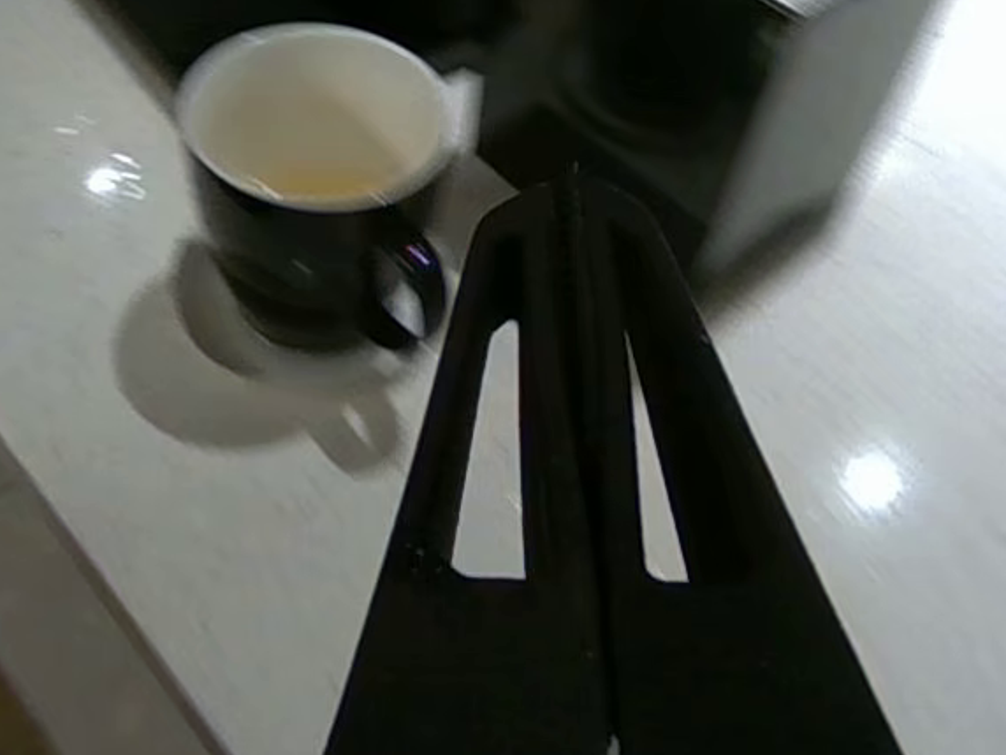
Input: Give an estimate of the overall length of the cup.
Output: 4.7 inches
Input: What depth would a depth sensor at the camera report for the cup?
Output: 16.2 inches
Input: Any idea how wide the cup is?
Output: 3.2 inches
